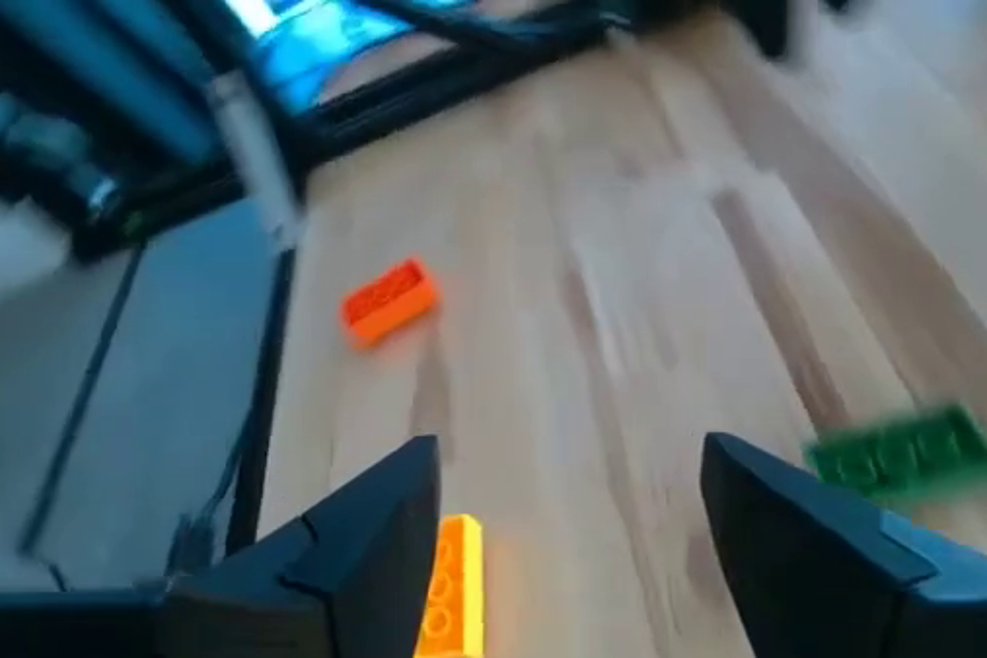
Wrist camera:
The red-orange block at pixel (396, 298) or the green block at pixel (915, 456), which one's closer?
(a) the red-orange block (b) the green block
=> (b)
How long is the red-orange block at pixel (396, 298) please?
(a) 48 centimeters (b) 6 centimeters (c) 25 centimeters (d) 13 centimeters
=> (b)
